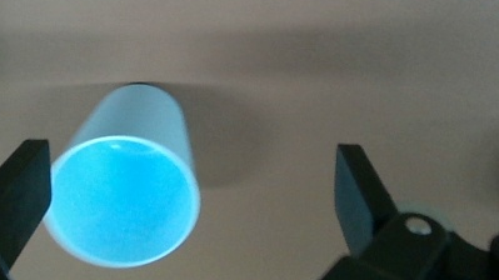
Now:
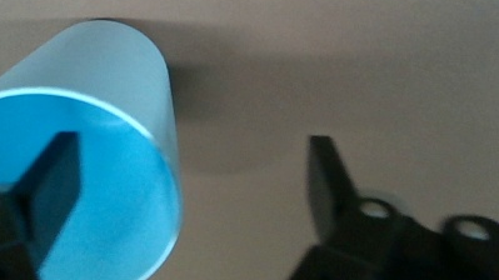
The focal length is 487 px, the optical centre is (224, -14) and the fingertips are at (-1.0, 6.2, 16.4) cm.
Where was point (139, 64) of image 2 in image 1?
[167, 113]
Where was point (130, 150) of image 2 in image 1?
[161, 169]
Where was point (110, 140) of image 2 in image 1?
[146, 164]
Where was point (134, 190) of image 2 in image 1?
[164, 196]
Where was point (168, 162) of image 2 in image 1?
[190, 176]
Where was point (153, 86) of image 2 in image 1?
[179, 131]
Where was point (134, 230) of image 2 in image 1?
[164, 222]
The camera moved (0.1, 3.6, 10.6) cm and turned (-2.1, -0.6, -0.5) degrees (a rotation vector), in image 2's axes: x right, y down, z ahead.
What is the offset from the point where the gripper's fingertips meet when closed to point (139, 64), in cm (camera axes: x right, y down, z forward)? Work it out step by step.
Same point in image 1: (167, 113)
Lens distortion: small
Corrected for the turn = (167, 113) rotated by (2.1, 0.6, 0.5) degrees = (172, 93)
Disparity in x = 172 - 139 = 33 px
Pixels from centre = 172 - 224 = -52 px
Depth = (focal length * move right - pixels from centre * move ahead) / disparity = (487 * 0.1 - (-52) * 10.6) / 33 = (48.7 - (-551.2)) / 33 = 599.9 / 33 = 18.2 cm
Right of the camera = (x - centre x) * depth / focal length = (139 - 224) * 18.2 / 487 = -3.2 cm
Down from the camera = (y - centre y) * depth / focal length = (64 - (-14)) * 18.2 / 487 = 2.9 cm
Offset = (right, down, depth) - fingertips = (-3.2, 2.9, 18.2) - (-1.0, 6.2, 16.4) = (-2.2, -3.3, 1.8) cm
Would the fingertips close on that exact spot? no
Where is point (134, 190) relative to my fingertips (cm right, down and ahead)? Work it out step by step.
Same point in image 1: (164, 196)
Lens distortion: small
Corrected for the turn = (164, 196) rotated by (2.1, 0.6, 0.5) degrees = (168, 174)
Disparity in x = 168 - 134 = 34 px
Pixels from centre = 168 - 224 = -56 px
Depth = (focal length * move right - pixels from centre * move ahead) / disparity = (487 * 0.1 - (-56) * 10.6) / 34 = (48.7 - (-593.6)) / 34 = 642.3 / 34 = 18.9 cm
Right of the camera = (x - centre x) * depth / focal length = (134 - 224) * 18.9 / 487 = -3.5 cm
Down from the camera = (y - centre y) * depth / focal length = (190 - (-14)) * 18.9 / 487 = 7.9 cm
Offset = (right, down, depth) - fingertips = (-3.5, 7.9, 18.9) - (-1.0, 6.2, 16.4) = (-2.5, 1.7, 2.5) cm
Would the fingertips close on that exact spot? no
